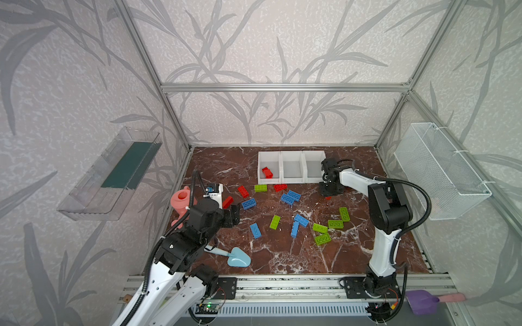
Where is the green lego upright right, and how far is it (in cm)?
(345, 217), 91.6 cm
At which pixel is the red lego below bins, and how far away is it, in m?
(279, 187), 1.021 m
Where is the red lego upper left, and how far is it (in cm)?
(245, 193), 99.8 cm
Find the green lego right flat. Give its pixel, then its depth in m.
(332, 223), 0.896 m
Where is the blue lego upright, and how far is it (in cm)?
(295, 230), 87.1 cm
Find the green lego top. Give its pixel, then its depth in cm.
(258, 188), 101.7 cm
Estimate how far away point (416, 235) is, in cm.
92.7
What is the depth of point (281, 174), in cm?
101.5
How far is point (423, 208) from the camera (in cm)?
75.0
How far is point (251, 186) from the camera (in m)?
1.043
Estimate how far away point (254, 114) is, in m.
1.104
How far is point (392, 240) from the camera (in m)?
0.574
